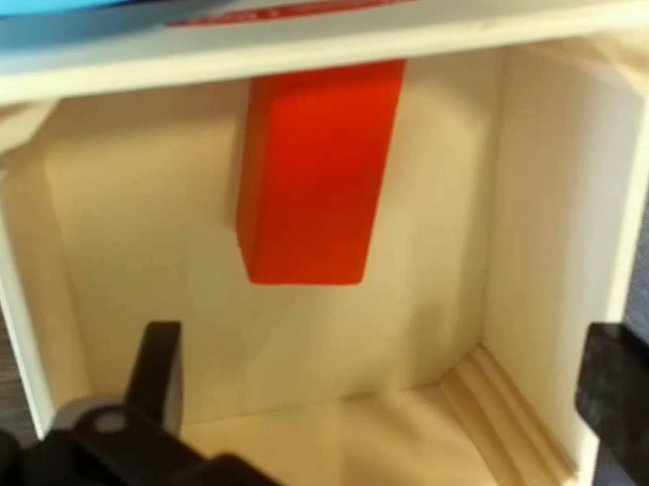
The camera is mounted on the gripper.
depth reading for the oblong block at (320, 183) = 0.169 m
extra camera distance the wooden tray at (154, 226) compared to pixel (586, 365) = 0.031 m
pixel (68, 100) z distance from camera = 0.176 m
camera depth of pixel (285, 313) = 0.217 m
